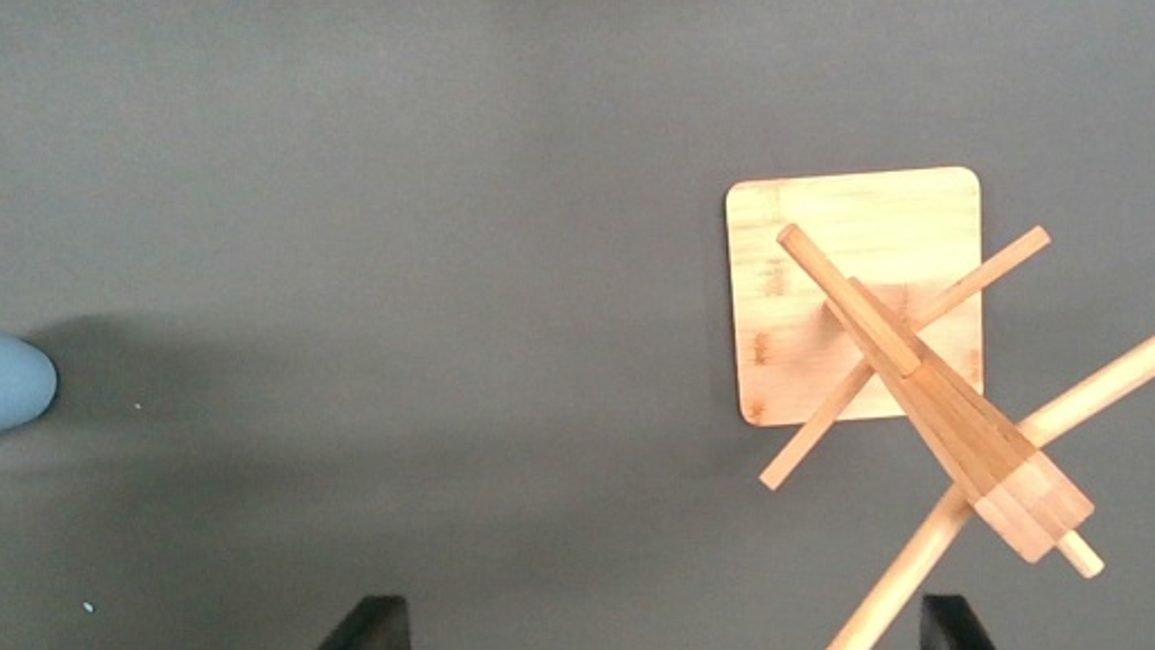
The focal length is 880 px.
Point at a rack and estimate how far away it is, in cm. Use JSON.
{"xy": [914, 373], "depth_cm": 34.1}
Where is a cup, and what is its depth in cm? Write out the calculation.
Pixel: (3, 382)
Edges: (19, 337), (19, 427)
Span in pixels = 427 - 337 = 90 px
Physical span ~ 5.9 cm
Distance = focal length * physical span / span in pixels = 880 * 5.9 / 90 = 57.7 cm
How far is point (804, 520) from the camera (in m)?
0.603
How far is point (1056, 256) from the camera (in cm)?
57.0
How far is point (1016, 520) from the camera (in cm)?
24.2
